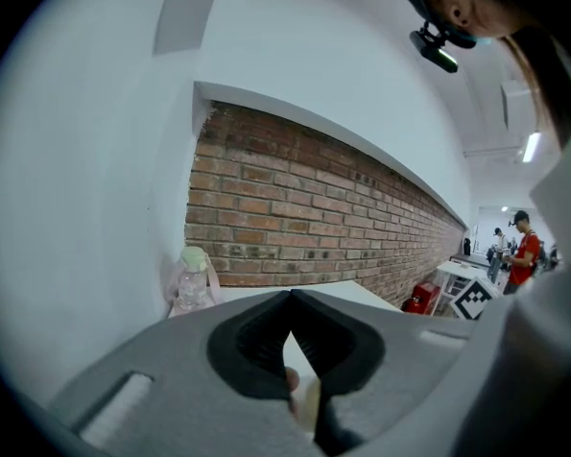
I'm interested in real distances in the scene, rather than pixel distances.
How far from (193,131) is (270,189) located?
0.34m

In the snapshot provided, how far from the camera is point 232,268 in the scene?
1.739ft

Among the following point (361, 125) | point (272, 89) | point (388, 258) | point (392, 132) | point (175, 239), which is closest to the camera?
point (272, 89)

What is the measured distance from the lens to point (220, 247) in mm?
504

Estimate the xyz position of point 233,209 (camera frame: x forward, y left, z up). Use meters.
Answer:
(0.502, 0.186, 0.066)

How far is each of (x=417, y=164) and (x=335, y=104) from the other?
66.8 centimetres

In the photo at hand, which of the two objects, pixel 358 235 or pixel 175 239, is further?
pixel 358 235

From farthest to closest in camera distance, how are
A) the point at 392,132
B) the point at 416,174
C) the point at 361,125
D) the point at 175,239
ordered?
the point at 416,174, the point at 392,132, the point at 361,125, the point at 175,239

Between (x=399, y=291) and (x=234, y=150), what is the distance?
5.109 feet

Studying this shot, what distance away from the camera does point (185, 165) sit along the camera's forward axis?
399 millimetres

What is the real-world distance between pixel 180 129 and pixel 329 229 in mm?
672

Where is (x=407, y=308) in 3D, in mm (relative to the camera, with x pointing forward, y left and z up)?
(1054, -1177, -801)

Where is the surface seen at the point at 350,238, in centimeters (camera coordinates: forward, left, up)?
(70.7, -33.7, -5.4)

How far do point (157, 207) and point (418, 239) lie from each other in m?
1.70

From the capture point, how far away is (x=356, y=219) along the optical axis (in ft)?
2.31

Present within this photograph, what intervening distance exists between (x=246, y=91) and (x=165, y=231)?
46.3 cm

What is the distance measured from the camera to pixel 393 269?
2.997 feet

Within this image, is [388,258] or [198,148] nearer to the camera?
[198,148]

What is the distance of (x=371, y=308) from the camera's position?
0.07 metres

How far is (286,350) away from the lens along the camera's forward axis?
291 millimetres

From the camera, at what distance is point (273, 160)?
522 millimetres

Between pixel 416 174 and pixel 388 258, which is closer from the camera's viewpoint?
pixel 416 174

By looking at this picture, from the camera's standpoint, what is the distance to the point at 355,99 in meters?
0.42
